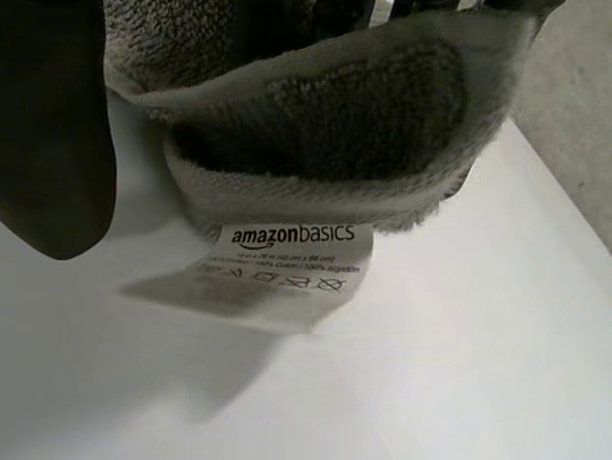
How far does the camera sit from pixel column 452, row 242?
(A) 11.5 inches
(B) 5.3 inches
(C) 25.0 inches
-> A
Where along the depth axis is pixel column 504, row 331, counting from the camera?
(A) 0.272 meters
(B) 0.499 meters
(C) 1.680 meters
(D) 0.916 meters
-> A
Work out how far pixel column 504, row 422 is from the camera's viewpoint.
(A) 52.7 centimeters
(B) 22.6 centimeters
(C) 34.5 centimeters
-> B
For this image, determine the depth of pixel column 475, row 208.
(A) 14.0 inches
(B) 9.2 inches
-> A
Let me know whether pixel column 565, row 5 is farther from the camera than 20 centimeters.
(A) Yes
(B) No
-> A
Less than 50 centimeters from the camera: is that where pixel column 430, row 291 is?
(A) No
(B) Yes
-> B
